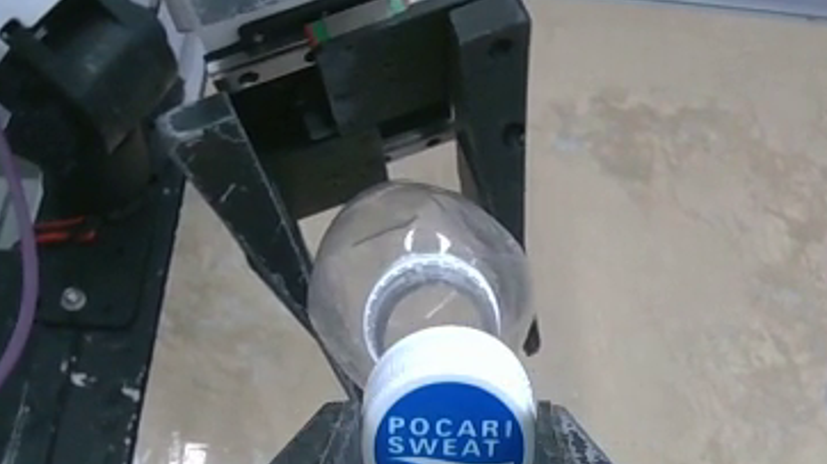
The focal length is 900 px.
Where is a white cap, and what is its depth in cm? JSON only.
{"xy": [448, 394], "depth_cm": 13.9}
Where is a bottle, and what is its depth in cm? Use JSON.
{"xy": [423, 284], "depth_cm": 21.0}
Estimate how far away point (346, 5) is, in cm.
25.1
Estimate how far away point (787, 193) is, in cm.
64.1
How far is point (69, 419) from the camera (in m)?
0.494
